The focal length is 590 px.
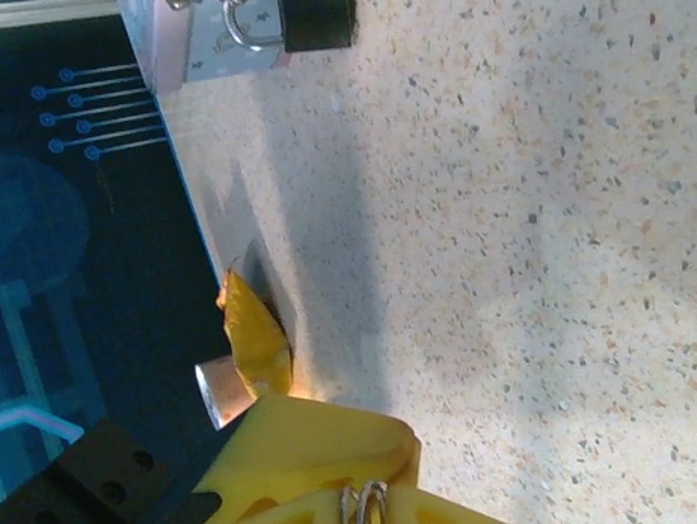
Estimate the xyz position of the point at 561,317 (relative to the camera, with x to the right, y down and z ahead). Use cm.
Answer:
(6.6, 1.7, 18.1)

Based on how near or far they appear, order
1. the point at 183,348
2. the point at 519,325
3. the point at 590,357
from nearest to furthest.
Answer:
the point at 590,357
the point at 519,325
the point at 183,348

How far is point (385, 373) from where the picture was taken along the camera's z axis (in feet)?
1.049

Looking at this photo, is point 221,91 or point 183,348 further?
point 183,348

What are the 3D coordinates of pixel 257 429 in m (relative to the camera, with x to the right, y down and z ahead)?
(-0.018, 0.033, 0.113)

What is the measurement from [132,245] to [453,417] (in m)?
0.602

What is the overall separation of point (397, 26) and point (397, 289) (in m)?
0.115

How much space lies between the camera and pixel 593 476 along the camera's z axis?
18.5 cm

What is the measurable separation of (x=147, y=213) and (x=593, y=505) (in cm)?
69.6

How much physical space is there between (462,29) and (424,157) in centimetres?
5.2

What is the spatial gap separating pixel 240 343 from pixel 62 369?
34.1 centimetres

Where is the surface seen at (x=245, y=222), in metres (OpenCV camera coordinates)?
(-0.088, -0.033, 0.509)

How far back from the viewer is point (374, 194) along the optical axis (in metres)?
0.275

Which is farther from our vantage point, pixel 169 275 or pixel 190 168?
pixel 169 275

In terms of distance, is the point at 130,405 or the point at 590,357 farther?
the point at 130,405

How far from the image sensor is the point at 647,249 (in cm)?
14.6

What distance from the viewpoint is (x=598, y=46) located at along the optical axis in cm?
14.5

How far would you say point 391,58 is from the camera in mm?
232

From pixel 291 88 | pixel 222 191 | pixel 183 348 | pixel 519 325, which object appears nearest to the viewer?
pixel 519 325

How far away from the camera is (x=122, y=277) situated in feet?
2.450

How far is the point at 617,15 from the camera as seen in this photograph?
138mm

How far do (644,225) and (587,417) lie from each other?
2.68 inches

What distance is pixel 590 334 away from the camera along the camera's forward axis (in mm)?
172
